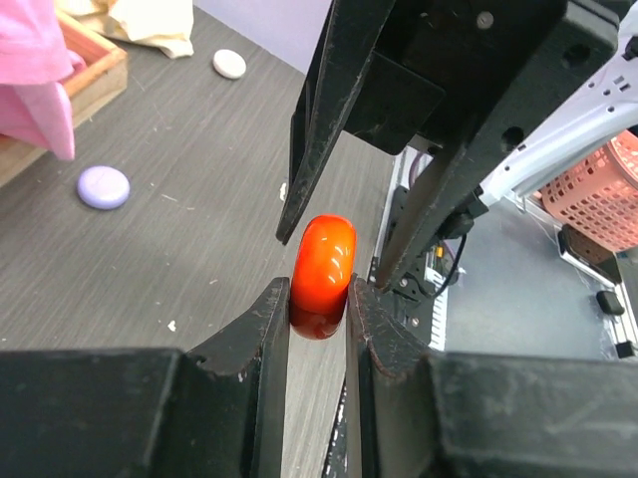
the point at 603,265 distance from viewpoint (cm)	80.6
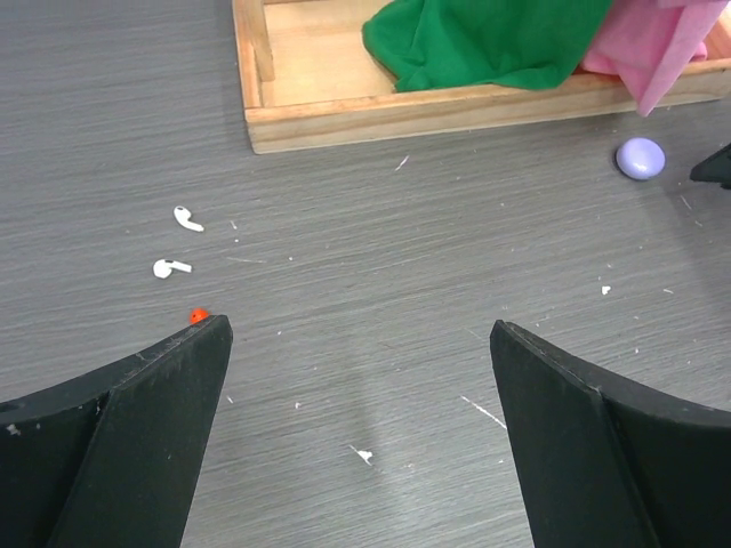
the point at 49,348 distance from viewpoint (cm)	37.9
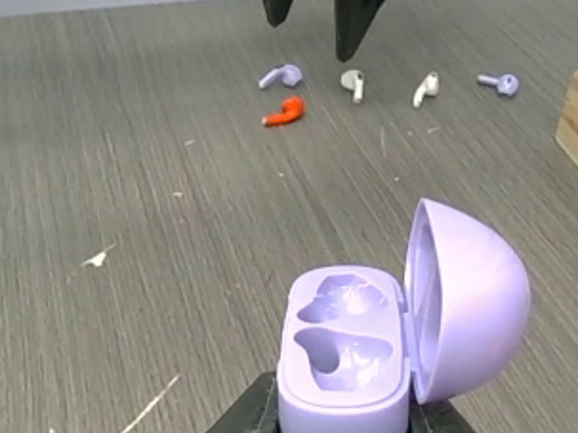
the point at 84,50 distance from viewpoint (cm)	60.3
